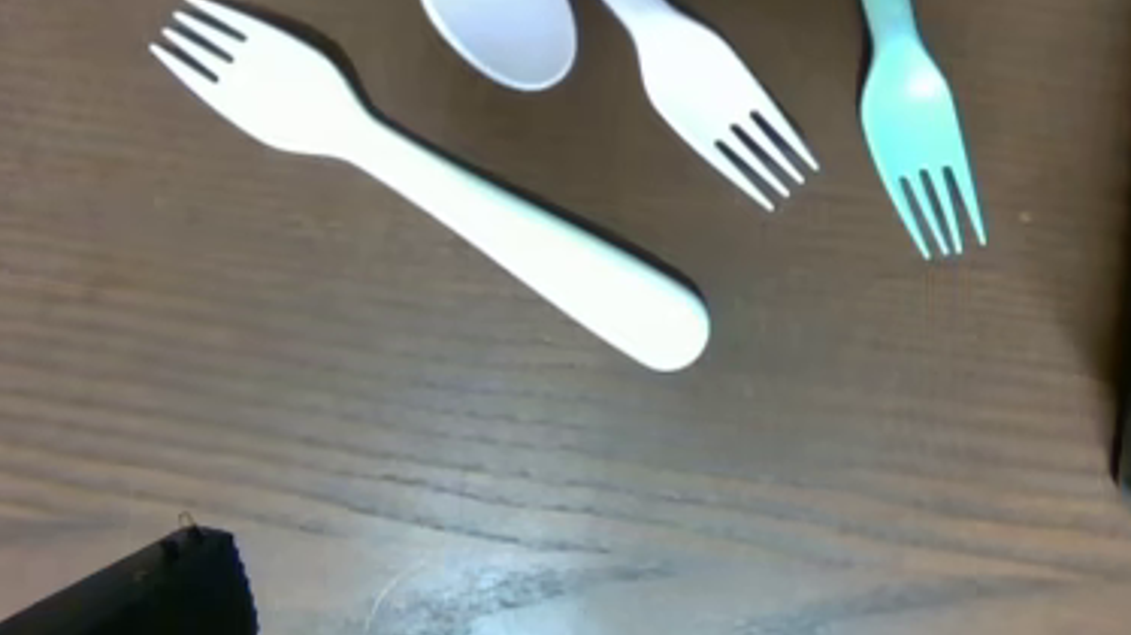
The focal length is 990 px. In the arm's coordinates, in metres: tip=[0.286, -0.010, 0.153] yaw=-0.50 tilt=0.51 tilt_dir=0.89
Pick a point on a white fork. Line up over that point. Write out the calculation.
White fork: pixel (252, 71)
Where the gripper would land: (621, 394)
Gap right in the picture ≈ -0.095 m
Gap up in the picture ≈ 0.082 m
Picture right, in the arm's axes = (cos(yaw), sin(yaw)) = (cos(-0.50), sin(-0.50)) = (0.878, -0.479)
Picture up, in the arm's axes = (-sin(yaw), cos(yaw)) = (0.479, 0.878)
Move = gap right * picture right + gap up * picture up = -0.095 * (0.878, -0.479) + 0.082 * (0.479, 0.878) = (-0.044, 0.118) m
Goal = tip + move = (0.286, -0.010) + (-0.044, 0.118) = (0.242, 0.108) m
Distance to move = sqrt((-0.044)^2 + 0.118^2) = 0.126 m
Lined up before moving (within 0.02 m)? 0.126 >= 0.02, so no
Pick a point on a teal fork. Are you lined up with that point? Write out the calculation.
Teal fork: pixel (911, 125)
Where the gripper would land: (621, 394)
Gap right in the picture ≈ 0.077 m
Gap up in the picture ≈ 0.072 m
Picture right, in the arm's axes = (cos(yaw), sin(yaw)) = (cos(-0.50), sin(-0.50)) = (0.878, -0.479)
Picture up, in the arm's axes = (-sin(yaw), cos(yaw)) = (0.479, 0.878)
Move = gap right * picture right + gap up * picture up = 0.077 * (0.878, -0.479) + 0.072 * (0.479, 0.878) = (0.102, 0.026) m
Goal = tip + move = (0.286, -0.010) + (0.102, 0.026) = (0.388, 0.016) m
Distance to move = sqrt(0.102^2 + 0.026^2) = 0.105 m
Lined up (within 0.02 m)? 0.105 >= 0.02, so no
